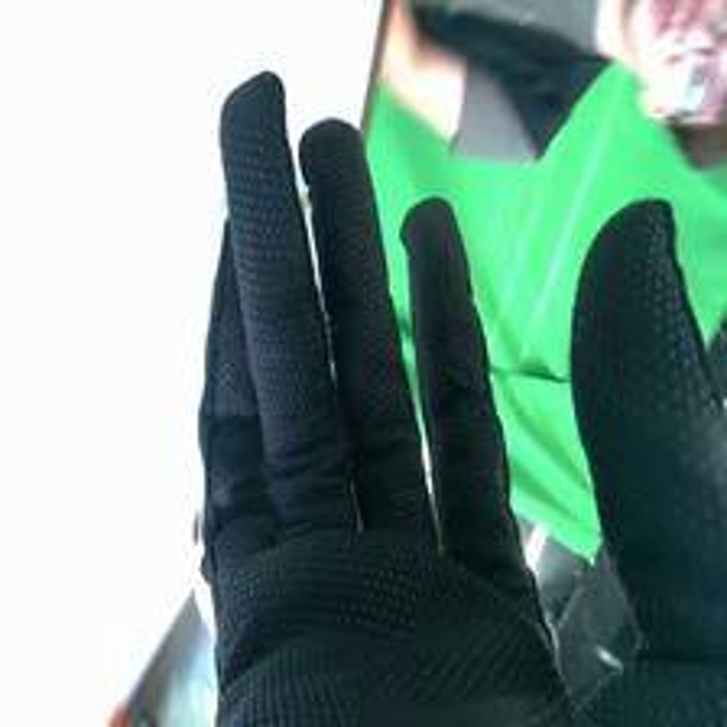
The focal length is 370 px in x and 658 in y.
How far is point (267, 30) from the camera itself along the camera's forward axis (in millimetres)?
217

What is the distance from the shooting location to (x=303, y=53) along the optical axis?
26.6 cm

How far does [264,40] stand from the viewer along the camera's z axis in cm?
21.7

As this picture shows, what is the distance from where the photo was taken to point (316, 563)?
0.075 m

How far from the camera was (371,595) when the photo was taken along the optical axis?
0.073m

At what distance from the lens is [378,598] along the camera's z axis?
0.238 feet

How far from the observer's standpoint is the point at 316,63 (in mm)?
291
